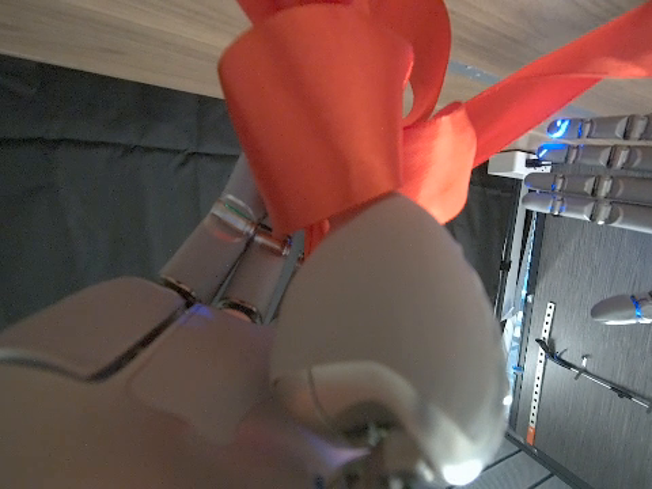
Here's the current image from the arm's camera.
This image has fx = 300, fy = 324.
[INFO] depth to pixel (488, 75) (m): 0.31
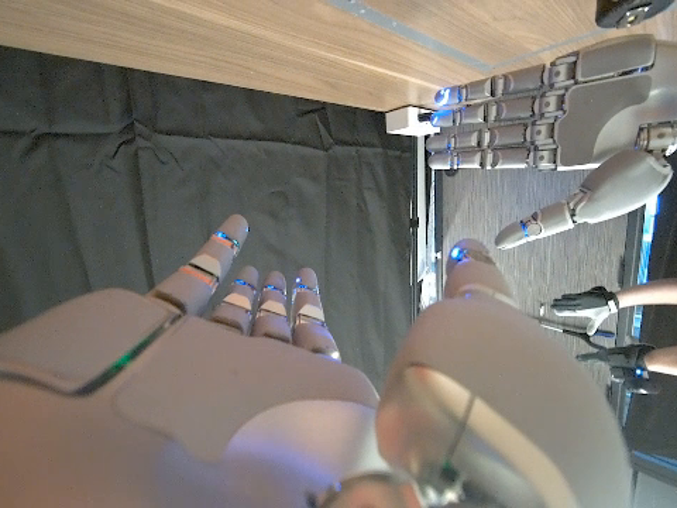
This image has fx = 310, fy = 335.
[INFO] depth to pixel (168, 138) (m): 0.53
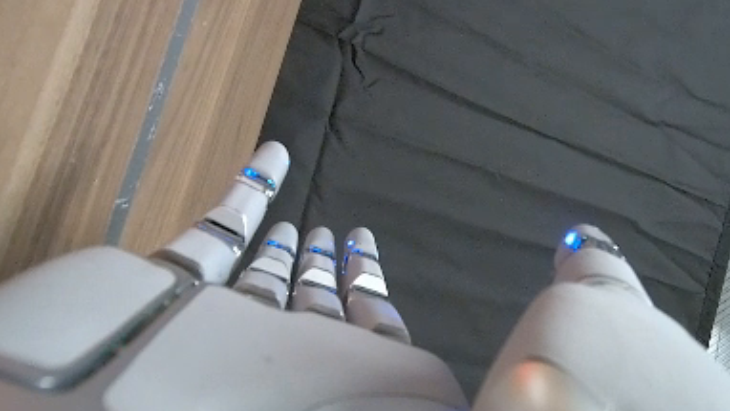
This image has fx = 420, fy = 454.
[INFO] depth to pixel (692, 255) (m): 0.72
